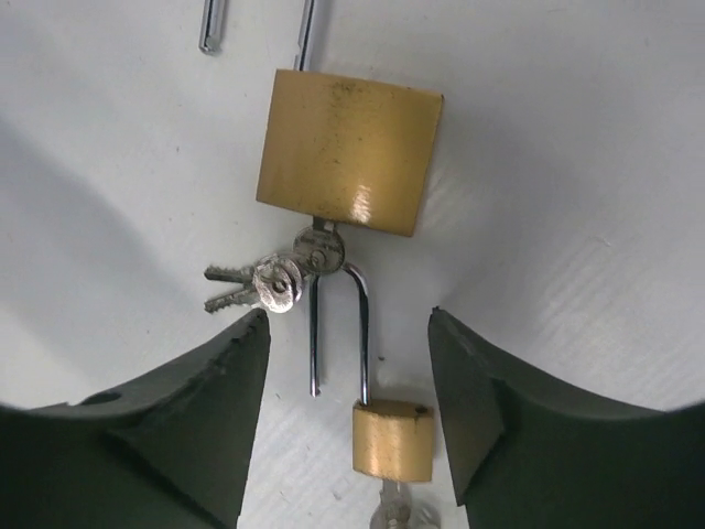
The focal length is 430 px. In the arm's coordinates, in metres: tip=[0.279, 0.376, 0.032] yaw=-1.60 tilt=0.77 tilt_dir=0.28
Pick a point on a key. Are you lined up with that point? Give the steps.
Key: at (320, 256)
Spot straight below the gripper: (357, 311)
Offset right in the image ≈ -0.012 m
Offset up in the image ≈ 0.022 m
Image right, in the arm's axes = (cos(yaw), sin(yaw)) = (cos(-1.60), sin(-1.60)) = (-0.029, -1.000)
Image up, in the arm's axes = (-sin(yaw), cos(yaw)) = (1.000, -0.029)
Move = offset right × image right + offset up × image up = -0.012 × (-0.029, -1.000) + 0.022 × (1.000, -0.029) = (0.022, 0.011) m
Target = tip + move = (0.279, 0.376) + (0.022, 0.011) = (0.301, 0.387) m
Distance to move = √(0.022² + 0.011²) = 0.025 m
Lined up (within 0.02 m)? 0.025 ≥ 0.02, so no
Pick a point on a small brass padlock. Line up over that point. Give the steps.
Small brass padlock: at (393, 441)
Spot straight below the gripper: (357, 311)
Offset right in the image ≈ 0.016 m
Offset up in the image ≈ -0.044 m
Image right, in the arm's axes = (cos(yaw), sin(yaw)) = (cos(-1.60), sin(-1.60)) = (-0.029, -1.000)
Image up, in the arm's axes = (-sin(yaw), cos(yaw)) = (1.000, -0.029)
Move = offset right × image right + offset up × image up = 0.016 × (-0.029, -1.000) + (-0.044) × (1.000, -0.029) = (-0.044, -0.015) m
Target = tip + move = (0.279, 0.376) + (-0.044, -0.015) = (0.235, 0.361) m
Distance to move = √((-0.044)² + (-0.015)²) = 0.046 m
Lined up to begin with (within 0.02 m)? 0.046 ≥ 0.02, so no
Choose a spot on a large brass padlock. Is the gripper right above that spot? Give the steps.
Large brass padlock: at (350, 151)
Spot straight below the gripper: (357, 311)
Offset right in the image ≈ 0.002 m
Offset up in the image ≈ 0.056 m
Image right, in the arm's axes = (cos(yaw), sin(yaw)) = (cos(-1.60), sin(-1.60)) = (-0.029, -1.000)
Image up, in the arm's axes = (-sin(yaw), cos(yaw)) = (1.000, -0.029)
Move = offset right × image right + offset up × image up = 0.002 × (-0.029, -1.000) + 0.056 × (1.000, -0.029) = (0.056, -0.004) m
Target = tip + move = (0.279, 0.376) + (0.056, -0.004) = (0.335, 0.372) m
Distance to move = √(0.056² + (-0.004)²) = 0.056 m
Lined up (within 0.02 m)? 0.056 ≥ 0.02, so no
